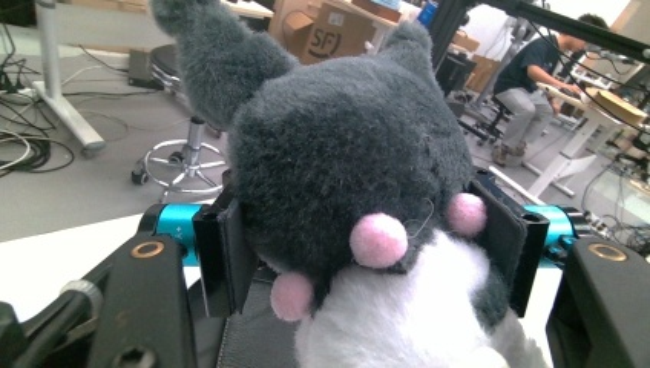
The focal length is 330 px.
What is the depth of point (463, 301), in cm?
7.2
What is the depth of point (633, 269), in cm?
6.3
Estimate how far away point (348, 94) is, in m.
0.079
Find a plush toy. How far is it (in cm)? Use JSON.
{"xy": [348, 155], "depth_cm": 7.7}
